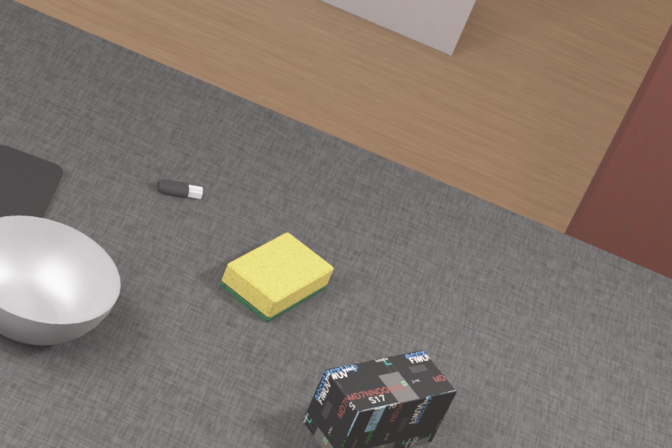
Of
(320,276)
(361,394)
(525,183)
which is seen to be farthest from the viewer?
(525,183)

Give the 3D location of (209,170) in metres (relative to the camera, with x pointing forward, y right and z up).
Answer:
(2.122, -0.134, 0.057)

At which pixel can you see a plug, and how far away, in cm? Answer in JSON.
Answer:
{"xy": [178, 189], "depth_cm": 205.8}

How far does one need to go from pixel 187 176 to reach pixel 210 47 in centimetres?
181.6

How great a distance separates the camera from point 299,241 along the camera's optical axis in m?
2.02

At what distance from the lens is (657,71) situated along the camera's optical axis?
9.176ft

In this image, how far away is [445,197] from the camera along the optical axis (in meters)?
2.23

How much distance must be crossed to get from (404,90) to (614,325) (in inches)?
74.97

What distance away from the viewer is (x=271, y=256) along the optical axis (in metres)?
1.99

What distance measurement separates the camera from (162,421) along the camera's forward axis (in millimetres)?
1795

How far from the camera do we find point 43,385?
70.10 inches

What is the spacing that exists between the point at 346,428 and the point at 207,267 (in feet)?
0.89

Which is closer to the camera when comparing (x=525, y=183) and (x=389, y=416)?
(x=389, y=416)

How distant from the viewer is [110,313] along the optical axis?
1887 millimetres

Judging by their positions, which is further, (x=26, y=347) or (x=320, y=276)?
(x=320, y=276)

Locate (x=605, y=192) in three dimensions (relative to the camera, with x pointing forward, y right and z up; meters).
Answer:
(2.917, 0.392, 0.045)

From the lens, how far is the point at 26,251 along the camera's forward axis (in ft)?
6.14

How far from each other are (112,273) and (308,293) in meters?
0.23
